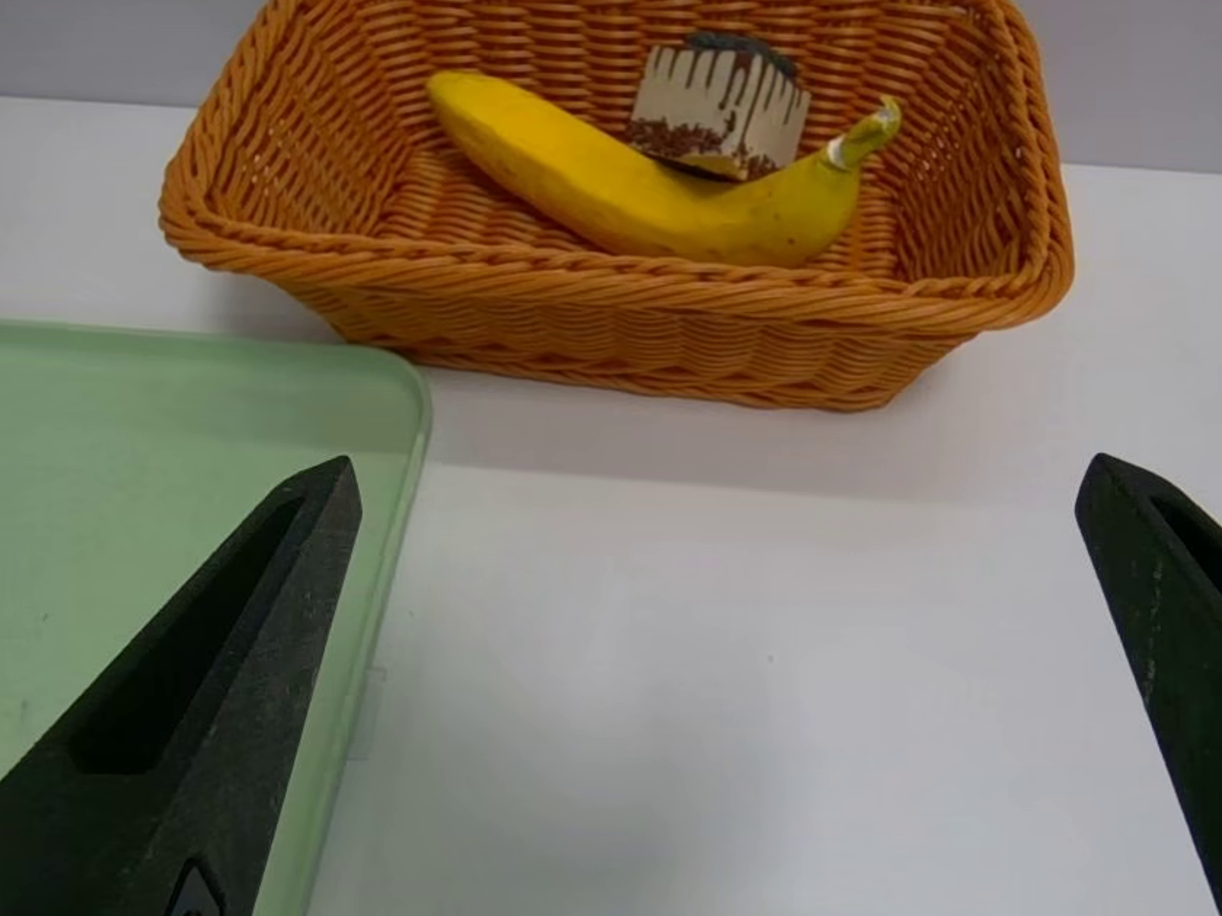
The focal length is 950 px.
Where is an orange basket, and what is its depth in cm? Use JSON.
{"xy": [325, 198], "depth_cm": 38.2}
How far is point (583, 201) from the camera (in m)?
0.38
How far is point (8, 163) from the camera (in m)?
0.45
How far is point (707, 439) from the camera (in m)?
0.36
